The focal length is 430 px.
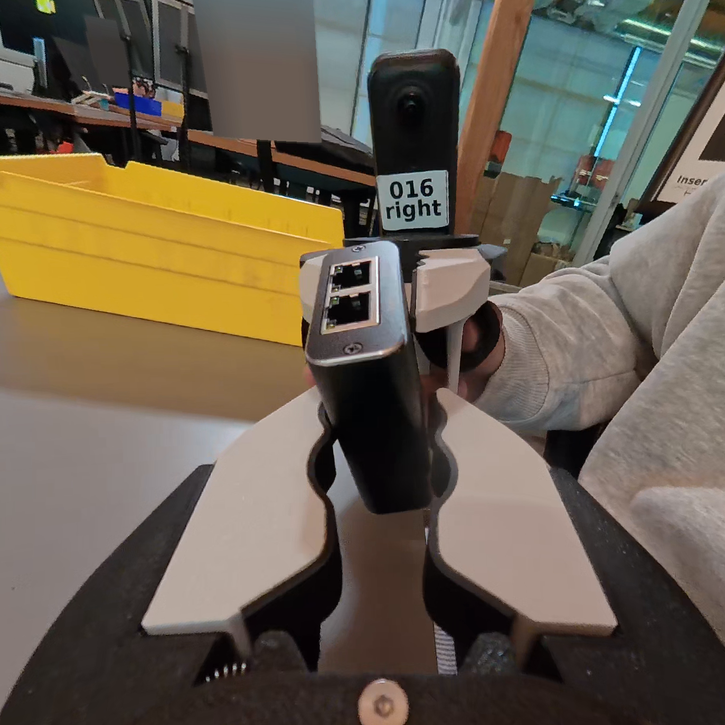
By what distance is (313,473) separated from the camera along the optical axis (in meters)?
0.09

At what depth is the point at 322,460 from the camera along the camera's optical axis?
0.10 m

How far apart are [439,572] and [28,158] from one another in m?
0.51

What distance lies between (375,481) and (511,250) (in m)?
4.74

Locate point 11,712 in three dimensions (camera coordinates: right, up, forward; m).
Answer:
(-0.044, -0.044, 0.051)

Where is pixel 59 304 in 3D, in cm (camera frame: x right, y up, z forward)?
(-26.6, 4.7, 40.7)

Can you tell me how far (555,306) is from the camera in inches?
13.44

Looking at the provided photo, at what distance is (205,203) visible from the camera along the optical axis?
0.55m

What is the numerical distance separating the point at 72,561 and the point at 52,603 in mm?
21

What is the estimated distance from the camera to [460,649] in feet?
0.55

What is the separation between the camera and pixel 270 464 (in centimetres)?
9.3

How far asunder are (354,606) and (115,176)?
0.55 meters

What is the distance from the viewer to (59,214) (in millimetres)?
363

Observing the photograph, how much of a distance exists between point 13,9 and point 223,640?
285.89 inches

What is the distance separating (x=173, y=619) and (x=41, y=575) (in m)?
0.16

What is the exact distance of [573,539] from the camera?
0.07 meters

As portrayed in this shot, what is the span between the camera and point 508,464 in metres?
0.09

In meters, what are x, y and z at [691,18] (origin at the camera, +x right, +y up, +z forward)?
(2.190, 2.241, 3.001)
